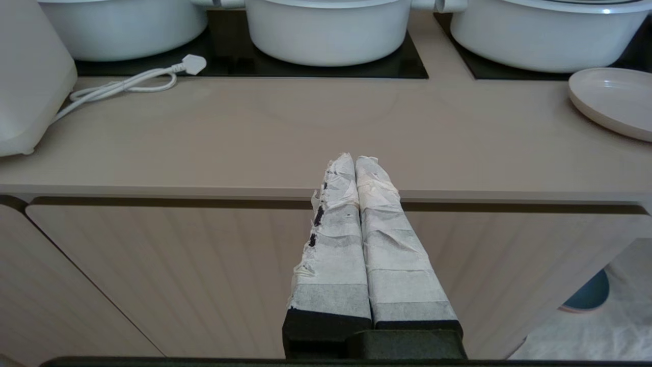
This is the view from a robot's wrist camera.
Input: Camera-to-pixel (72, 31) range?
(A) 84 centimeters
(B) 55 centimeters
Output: B
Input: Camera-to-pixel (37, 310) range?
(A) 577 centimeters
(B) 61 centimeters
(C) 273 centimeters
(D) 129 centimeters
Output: B
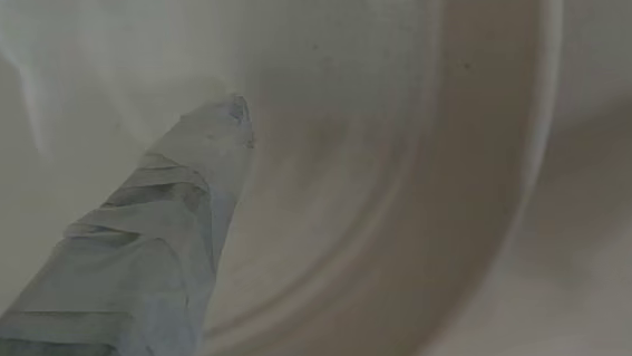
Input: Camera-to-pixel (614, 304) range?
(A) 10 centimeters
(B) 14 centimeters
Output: B
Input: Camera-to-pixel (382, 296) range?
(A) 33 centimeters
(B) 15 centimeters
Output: B
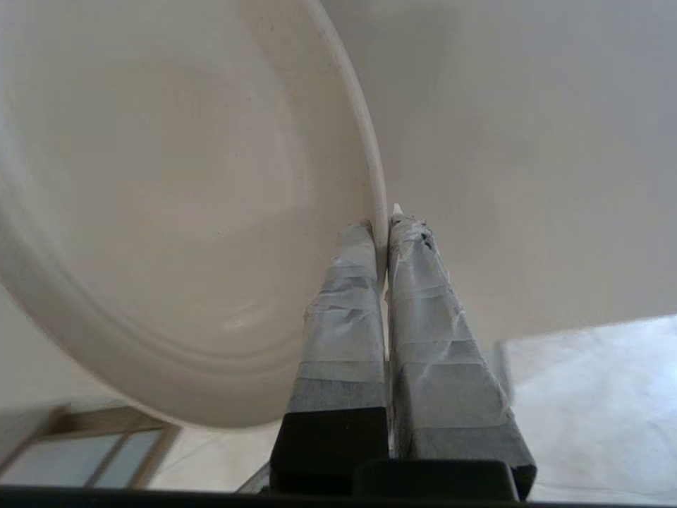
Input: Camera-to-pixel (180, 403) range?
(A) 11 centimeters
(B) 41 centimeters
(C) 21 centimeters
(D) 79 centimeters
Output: C
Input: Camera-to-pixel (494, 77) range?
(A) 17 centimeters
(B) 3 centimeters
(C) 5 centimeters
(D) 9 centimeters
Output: A
